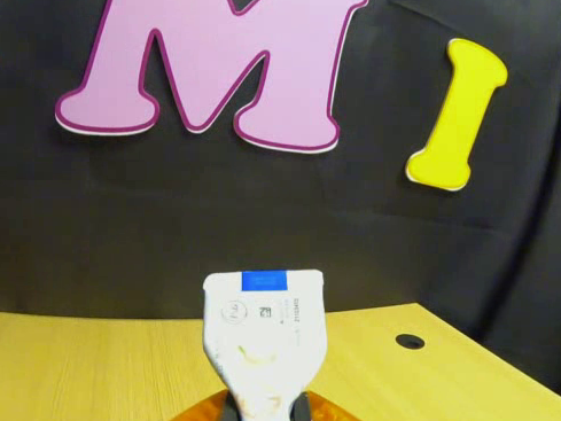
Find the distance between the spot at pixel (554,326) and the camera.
From where the picture was taken, the spot at pixel (554,326) is about 678 mm away.

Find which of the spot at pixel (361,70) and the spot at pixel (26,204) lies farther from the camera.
Given the spot at pixel (361,70) and the spot at pixel (26,204), the farther one from the lens is the spot at pixel (361,70).

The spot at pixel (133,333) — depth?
The distance between the lens and the spot at pixel (133,333) is 467 mm.

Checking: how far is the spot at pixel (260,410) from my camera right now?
The spot at pixel (260,410) appears at a camera distance of 110 mm.

